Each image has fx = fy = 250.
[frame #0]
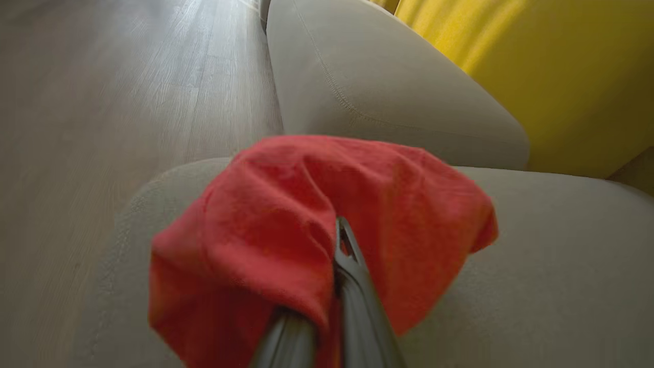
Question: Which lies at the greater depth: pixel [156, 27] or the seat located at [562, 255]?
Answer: I think pixel [156, 27].

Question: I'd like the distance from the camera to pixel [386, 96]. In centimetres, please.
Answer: Maybe 46.9 centimetres.

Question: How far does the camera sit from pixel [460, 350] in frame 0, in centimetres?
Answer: Approximately 17.7 centimetres.

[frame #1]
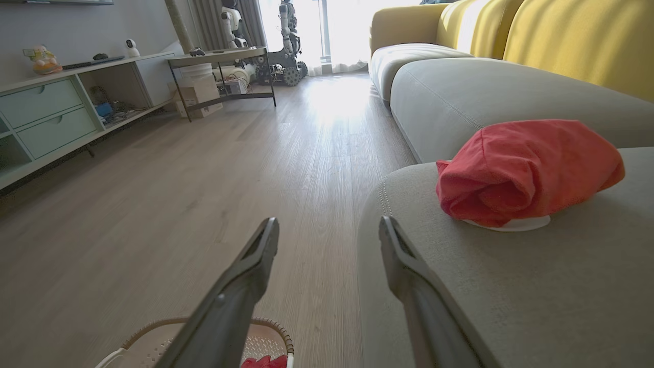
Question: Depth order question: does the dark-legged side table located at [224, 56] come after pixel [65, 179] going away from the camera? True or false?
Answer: True.

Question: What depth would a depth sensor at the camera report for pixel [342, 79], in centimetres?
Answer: I'd say 315.2 centimetres.

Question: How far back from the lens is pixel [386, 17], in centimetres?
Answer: Looks like 242.9 centimetres.

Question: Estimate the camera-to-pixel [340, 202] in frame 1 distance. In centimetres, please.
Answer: 95.5 centimetres or so.

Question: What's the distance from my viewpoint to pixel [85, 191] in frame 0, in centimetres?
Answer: Close to 55.6 centimetres.

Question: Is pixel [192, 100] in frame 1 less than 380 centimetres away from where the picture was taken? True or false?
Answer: True.

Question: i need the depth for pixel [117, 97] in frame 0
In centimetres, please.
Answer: Around 79.1 centimetres.

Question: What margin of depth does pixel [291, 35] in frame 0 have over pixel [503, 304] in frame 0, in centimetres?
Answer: 53.9 centimetres farther.

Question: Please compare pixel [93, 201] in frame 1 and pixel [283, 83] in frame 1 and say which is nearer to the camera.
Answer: Pixel [93, 201] in frame 1 is nearer the lens.

